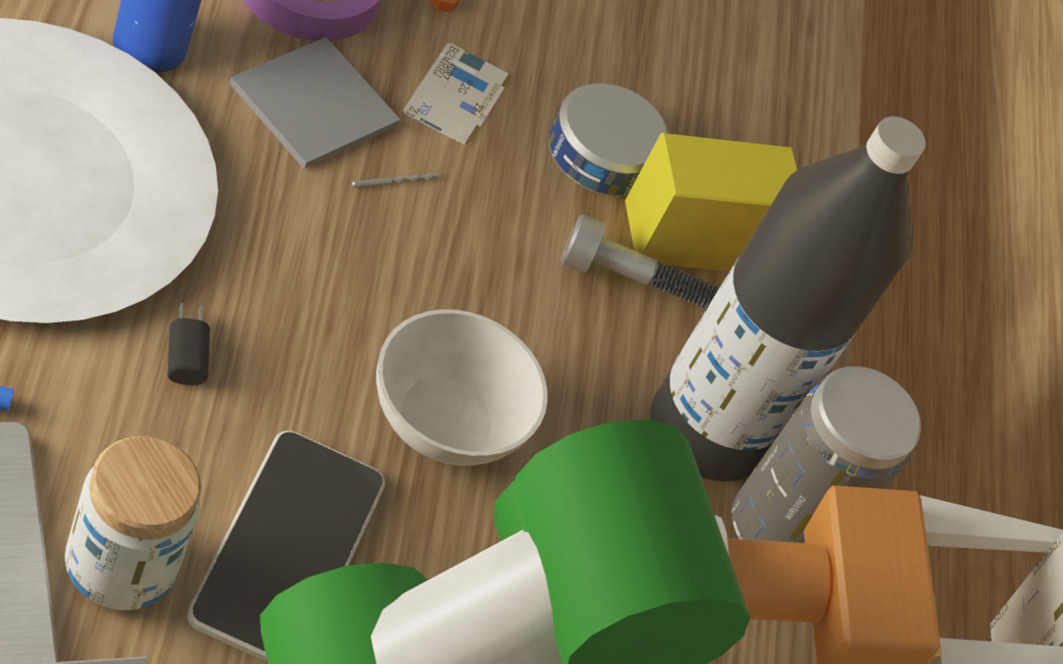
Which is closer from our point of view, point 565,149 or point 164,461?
point 164,461

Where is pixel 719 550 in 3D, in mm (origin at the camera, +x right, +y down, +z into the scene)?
(90, 105, 1075)

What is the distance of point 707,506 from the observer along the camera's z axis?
109.5 cm

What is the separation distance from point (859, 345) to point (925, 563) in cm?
83.8

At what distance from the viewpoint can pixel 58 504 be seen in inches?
53.32

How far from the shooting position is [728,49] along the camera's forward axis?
1.77 metres

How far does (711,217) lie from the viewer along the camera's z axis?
5.170 feet

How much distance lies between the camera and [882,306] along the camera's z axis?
207.8 centimetres

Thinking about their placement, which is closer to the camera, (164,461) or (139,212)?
(164,461)

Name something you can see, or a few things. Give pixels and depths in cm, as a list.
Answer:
- can (604, 137): 162.5 cm

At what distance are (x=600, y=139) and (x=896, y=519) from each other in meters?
0.44

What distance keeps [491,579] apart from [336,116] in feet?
1.91

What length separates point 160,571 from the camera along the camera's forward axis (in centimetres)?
129.5

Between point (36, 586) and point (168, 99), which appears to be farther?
point (168, 99)

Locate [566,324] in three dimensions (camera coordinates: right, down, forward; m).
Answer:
(0.024, -0.005, 1.557)

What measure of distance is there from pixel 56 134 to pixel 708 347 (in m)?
0.46

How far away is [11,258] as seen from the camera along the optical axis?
4.737ft

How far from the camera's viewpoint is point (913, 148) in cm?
130.2
